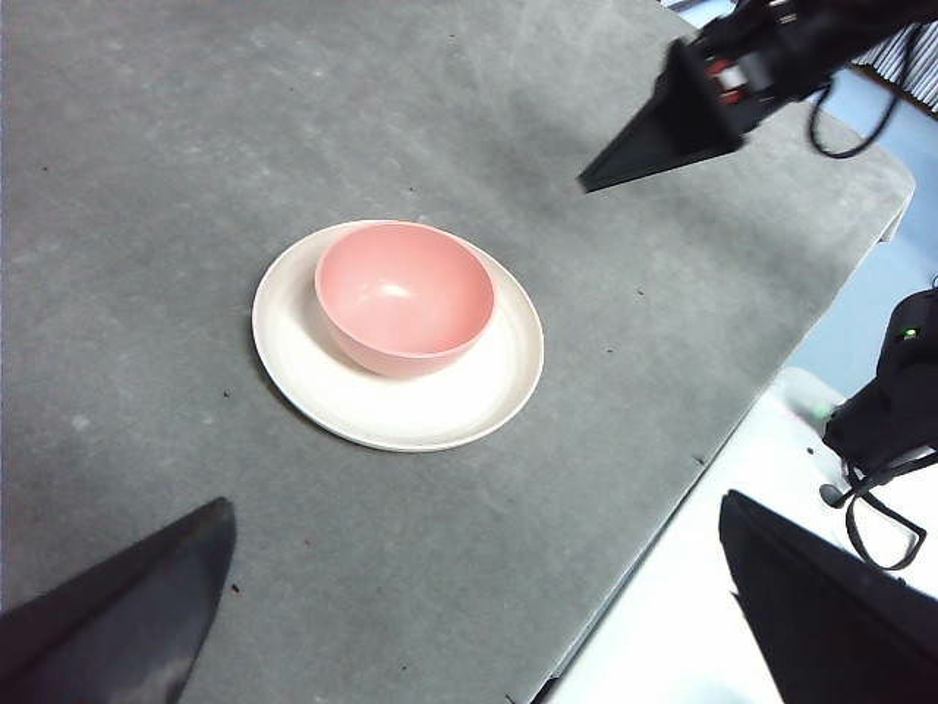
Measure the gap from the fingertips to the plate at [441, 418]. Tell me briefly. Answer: Distance is 32.2 cm.
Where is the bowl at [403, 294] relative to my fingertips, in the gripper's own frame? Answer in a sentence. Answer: It's 5.8 cm left, 6.2 cm down and 37.8 cm forward in the gripper's frame.
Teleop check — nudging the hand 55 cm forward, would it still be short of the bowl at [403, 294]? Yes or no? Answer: no
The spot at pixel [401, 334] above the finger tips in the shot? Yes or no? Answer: Yes.
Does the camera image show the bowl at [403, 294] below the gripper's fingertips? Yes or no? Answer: No.
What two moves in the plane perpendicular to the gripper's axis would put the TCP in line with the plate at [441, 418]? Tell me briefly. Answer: Move the gripper 2.7 cm left and 12.6 cm down.
